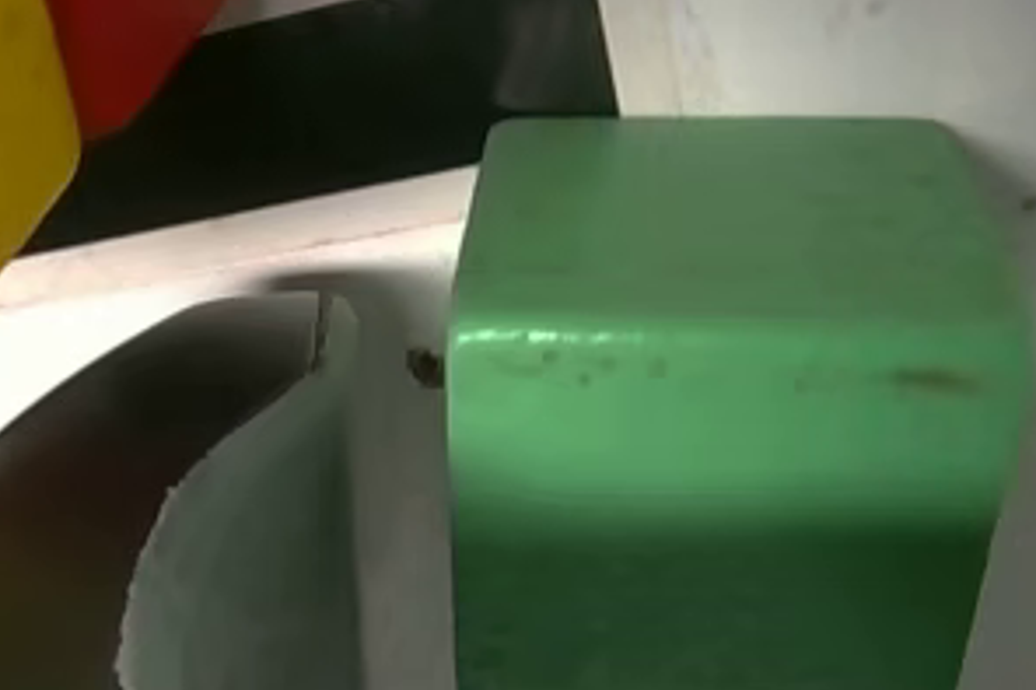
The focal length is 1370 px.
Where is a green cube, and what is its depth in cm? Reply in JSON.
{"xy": [740, 337], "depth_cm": 9.5}
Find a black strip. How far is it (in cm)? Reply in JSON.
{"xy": [383, 85], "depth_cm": 13.0}
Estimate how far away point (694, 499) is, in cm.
10.2
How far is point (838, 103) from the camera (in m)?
0.12
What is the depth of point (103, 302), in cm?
15.0
